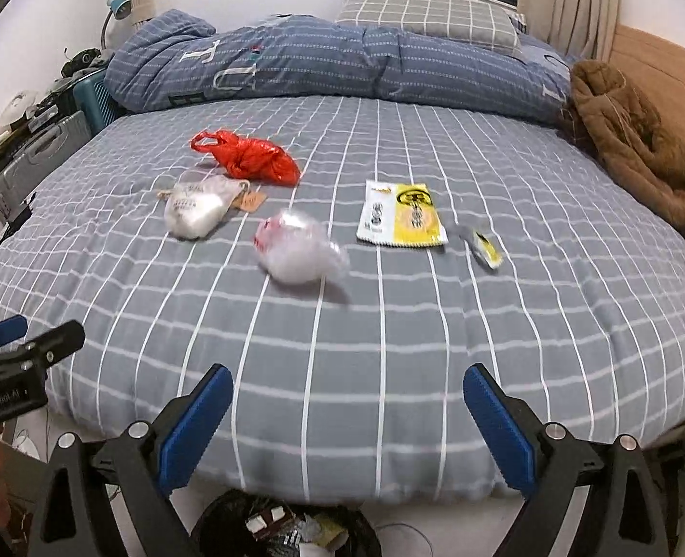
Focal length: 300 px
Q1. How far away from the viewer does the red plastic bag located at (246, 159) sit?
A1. 13.5 in

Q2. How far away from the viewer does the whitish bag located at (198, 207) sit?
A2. 11.5 in

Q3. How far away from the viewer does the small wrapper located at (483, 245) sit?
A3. 10.5 in

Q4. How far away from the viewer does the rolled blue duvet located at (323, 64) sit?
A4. 25.2 in

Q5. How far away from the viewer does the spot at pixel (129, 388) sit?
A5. 7.3 in

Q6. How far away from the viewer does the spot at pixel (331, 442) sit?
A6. 6.7 in

